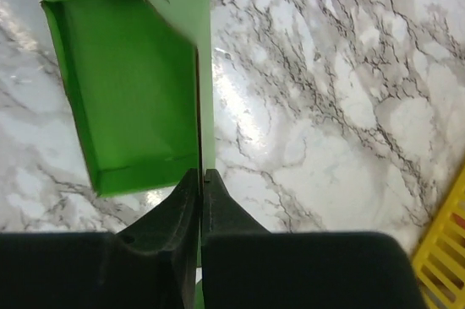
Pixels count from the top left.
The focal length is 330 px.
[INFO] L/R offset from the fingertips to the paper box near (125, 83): 5.0 centimeters left.
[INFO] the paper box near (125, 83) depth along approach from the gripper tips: 7.5 centimeters.
